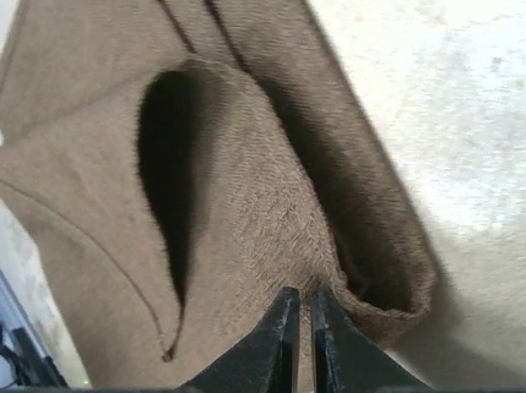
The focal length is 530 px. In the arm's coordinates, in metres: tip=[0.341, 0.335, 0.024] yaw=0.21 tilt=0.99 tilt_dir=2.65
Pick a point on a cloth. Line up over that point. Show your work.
Cloth: pixel (190, 174)
Going straight down, the gripper lands at: (325, 290)
Offset right in the picture ≈ -0.064 m
Offset up in the picture ≈ 0.026 m
Picture right, in the arm's axes = (cos(yaw), sin(yaw)) = (cos(0.21), sin(0.21)) = (0.978, 0.208)
Picture up, in the arm's axes = (-sin(yaw), cos(yaw)) = (-0.208, 0.978)
Move = offset right × picture right + offset up × picture up = -0.064 × (0.978, 0.208) + 0.026 × (-0.208, 0.978) = (-0.068, 0.012) m
New position = tip + move = (0.341, 0.335) + (-0.068, 0.012) = (0.273, 0.347) m
Distance to move = √((-0.068)² + 0.012²) = 0.069 m
Lined up before moving (within 0.02 m)? 0.069 ≥ 0.02, so no
